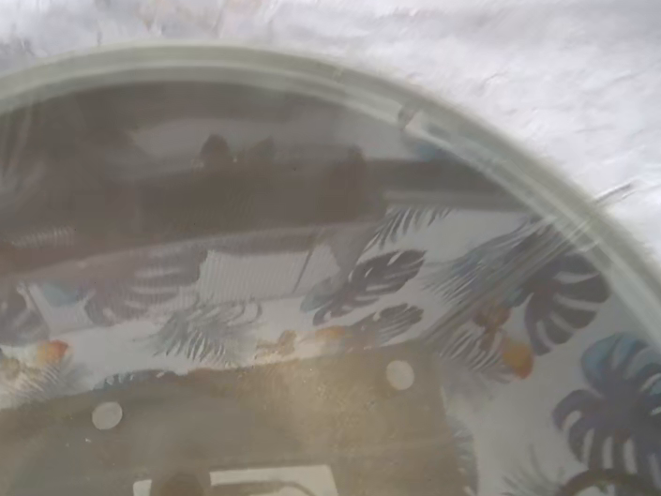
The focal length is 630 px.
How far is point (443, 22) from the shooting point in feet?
1.03

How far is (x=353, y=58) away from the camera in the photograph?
30.2 cm

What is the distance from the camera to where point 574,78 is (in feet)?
1.04

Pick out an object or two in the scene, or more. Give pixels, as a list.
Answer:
- pot lid [239, 236]

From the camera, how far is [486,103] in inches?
12.06

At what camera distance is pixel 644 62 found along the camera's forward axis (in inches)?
12.79

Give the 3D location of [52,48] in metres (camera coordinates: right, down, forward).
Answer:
(-0.126, -0.086, 0.276)

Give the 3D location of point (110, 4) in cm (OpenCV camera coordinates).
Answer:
(-10.2, -10.6, 28.8)

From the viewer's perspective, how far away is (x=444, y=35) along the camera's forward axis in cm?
31.3

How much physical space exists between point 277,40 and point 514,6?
0.341ft

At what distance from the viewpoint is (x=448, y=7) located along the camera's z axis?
0.32 m

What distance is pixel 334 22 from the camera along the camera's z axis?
0.30 meters
